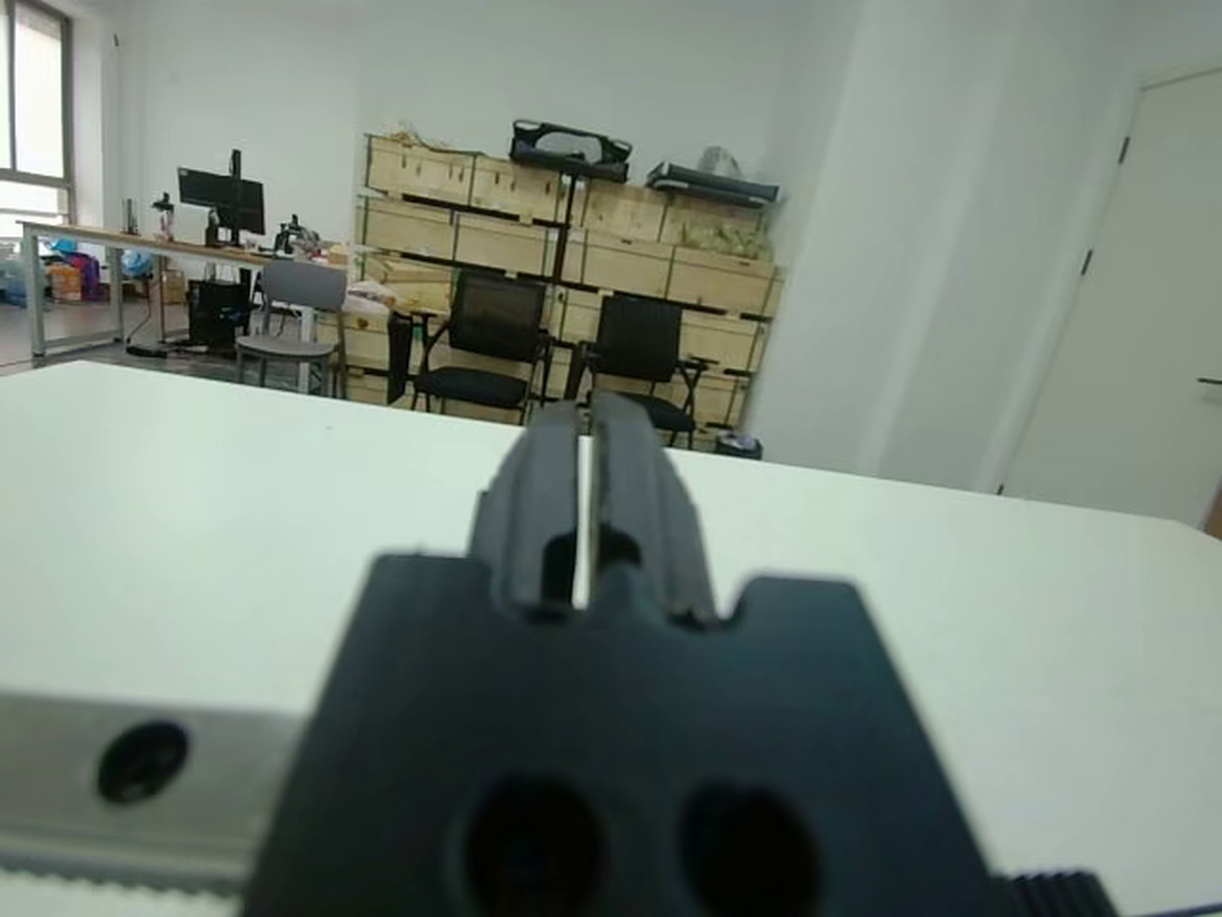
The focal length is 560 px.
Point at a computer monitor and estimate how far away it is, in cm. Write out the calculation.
Position in the image: (205, 190)
Opposite edges: (180, 192), (262, 208)
Apparent size = √((262 − 180)² + (208 − 192)²) = 84 px
Actual size ≈ 42.6 cm
Distance = focal length × actual size ÷ apparent size = 560 × 42.6 ÷ 84 = 284.0 cm
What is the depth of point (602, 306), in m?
2.640
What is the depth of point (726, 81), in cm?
305.4
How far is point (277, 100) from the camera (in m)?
3.315
